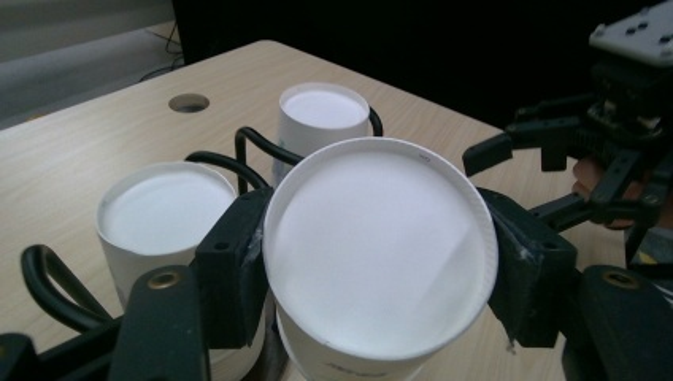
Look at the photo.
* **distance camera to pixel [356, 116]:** 8 inches.
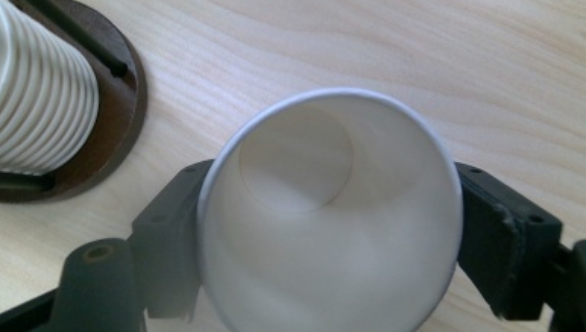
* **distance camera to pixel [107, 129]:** 6 inches.
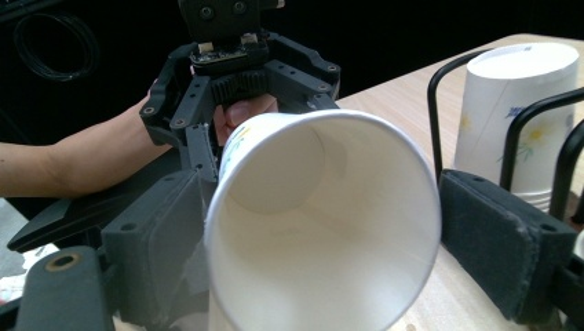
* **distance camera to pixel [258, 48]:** 7 inches.
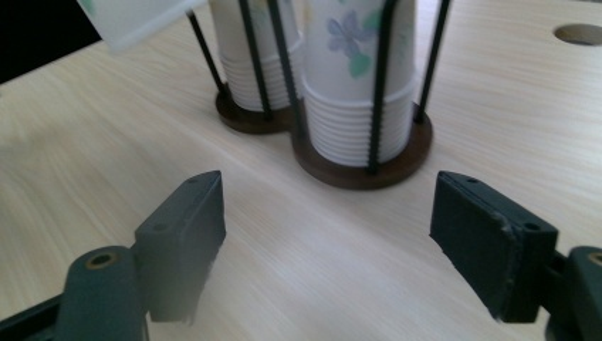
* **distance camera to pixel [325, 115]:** 7 inches.
